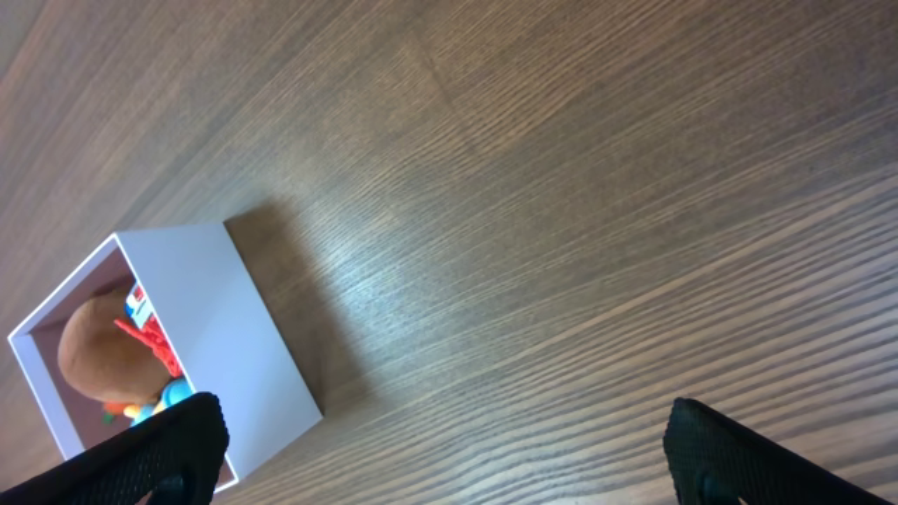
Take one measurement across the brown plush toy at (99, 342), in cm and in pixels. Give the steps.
True size ≈ 8.7 cm
Edge pixels: (81, 306), (130, 401)
Size in the image = √((130 - 81)² + (401 - 306)²) = 107 px
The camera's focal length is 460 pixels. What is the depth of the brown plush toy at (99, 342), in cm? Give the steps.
Depth = focal length × true size / size in the image = 460 × 8.7 / 107 = 37.4 cm
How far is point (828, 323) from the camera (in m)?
0.24
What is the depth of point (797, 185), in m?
0.23
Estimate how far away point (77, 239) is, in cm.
47.8
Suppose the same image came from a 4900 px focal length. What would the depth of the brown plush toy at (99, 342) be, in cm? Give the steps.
Depth = focal length × true size / size in the image = 4900 × 8.7 / 107 = 398.4 cm
